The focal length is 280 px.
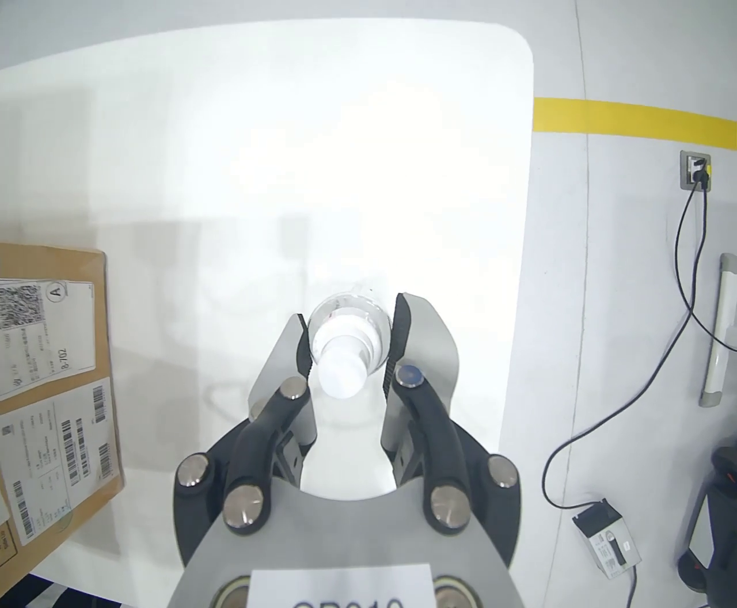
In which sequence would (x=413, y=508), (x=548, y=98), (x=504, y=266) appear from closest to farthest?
(x=413, y=508) < (x=504, y=266) < (x=548, y=98)

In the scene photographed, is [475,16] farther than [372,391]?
Yes

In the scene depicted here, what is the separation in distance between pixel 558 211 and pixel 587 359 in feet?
1.434

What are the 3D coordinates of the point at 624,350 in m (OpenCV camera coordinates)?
(0.766, 0.142, 0.793)

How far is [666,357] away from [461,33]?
1.104 m

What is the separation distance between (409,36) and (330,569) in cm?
30.0

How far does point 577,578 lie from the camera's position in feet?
2.905

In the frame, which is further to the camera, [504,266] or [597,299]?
[597,299]

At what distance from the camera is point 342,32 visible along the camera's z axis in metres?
0.199

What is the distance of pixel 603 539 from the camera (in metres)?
0.815

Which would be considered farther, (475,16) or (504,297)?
(475,16)

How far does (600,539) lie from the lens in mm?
813

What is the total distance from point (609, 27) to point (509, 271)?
1195mm

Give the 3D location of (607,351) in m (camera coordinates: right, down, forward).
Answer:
(0.707, 0.143, 0.791)

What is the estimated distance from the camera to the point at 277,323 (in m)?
0.230

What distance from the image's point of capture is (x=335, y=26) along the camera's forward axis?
19.8cm

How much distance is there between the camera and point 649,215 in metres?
0.778

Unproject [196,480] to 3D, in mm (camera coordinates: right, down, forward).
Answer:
(-43, 45, 69)

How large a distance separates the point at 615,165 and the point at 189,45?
3.481ft

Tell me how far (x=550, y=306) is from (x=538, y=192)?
32.7cm

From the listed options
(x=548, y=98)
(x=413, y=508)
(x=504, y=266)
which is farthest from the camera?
(x=548, y=98)

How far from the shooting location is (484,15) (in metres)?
0.758

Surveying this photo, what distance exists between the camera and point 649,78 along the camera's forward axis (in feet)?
2.513
